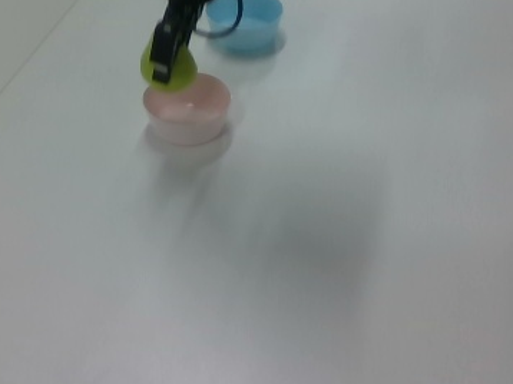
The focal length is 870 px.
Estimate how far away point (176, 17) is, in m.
1.03
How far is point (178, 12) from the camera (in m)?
1.03
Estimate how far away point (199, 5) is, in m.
1.02
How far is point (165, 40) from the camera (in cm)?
102.1
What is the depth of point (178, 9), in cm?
102.6
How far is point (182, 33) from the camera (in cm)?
105.5
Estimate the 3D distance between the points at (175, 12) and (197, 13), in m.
0.05
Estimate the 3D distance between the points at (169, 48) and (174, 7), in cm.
4.8
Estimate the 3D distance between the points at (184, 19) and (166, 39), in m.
0.04
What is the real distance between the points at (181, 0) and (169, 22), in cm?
2.9
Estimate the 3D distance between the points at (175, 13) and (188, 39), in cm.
10.9
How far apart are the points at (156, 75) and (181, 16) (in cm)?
8.9
